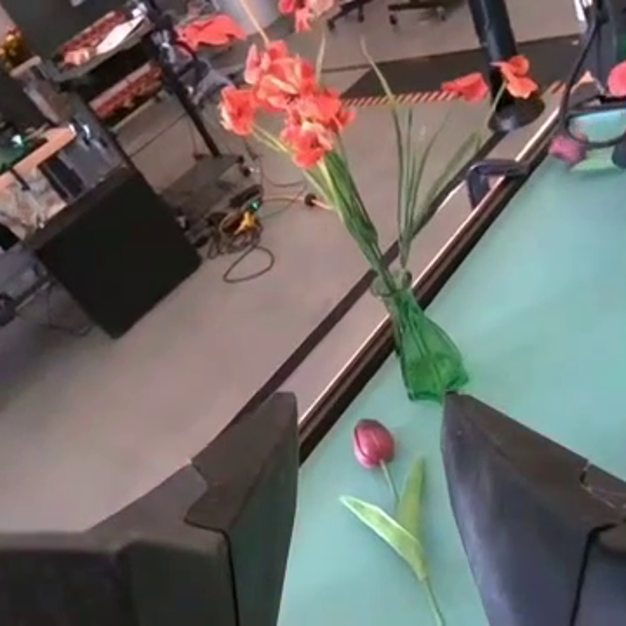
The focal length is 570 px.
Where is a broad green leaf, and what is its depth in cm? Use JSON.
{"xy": [381, 524], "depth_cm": 44.2}
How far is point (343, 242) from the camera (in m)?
2.454
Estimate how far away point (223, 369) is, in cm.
218.5
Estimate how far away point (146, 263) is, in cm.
271.3
